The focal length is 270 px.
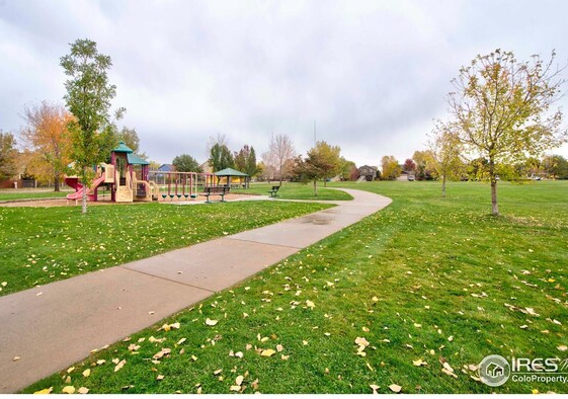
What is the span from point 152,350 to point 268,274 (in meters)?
2.34

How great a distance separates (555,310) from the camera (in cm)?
354

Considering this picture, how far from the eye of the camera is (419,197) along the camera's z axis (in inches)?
838

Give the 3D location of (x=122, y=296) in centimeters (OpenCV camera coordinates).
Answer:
(-230, 137, 383)

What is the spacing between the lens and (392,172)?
7872 centimetres

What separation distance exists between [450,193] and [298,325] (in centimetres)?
2735

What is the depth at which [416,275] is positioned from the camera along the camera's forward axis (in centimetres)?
471

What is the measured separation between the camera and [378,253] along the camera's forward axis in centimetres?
602

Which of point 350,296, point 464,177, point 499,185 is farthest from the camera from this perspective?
point 499,185

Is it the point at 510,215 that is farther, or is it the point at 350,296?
the point at 510,215

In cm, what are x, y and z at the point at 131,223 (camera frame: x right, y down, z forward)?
(-523, 80, 914)

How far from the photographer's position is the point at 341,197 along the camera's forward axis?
20.4m

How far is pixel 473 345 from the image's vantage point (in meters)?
2.81

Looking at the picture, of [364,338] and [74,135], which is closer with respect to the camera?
[364,338]

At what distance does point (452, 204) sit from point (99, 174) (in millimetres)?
22091

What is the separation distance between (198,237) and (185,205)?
28.2 ft

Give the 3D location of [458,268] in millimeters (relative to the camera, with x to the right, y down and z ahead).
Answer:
(3173, 1260, 5062)

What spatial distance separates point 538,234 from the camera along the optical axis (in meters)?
8.05

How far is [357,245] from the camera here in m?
6.72

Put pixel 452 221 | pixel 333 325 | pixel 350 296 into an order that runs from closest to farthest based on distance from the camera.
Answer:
pixel 333 325 → pixel 350 296 → pixel 452 221

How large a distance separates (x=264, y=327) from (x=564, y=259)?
21.0ft

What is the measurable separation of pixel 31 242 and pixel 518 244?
11892 mm

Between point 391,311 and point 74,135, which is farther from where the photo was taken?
point 74,135
